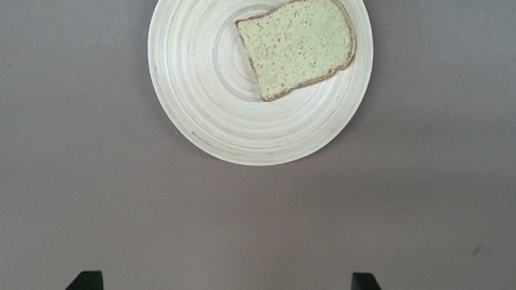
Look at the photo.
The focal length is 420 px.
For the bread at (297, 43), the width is 0.14 m.
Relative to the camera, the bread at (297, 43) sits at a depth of 0.56 m.
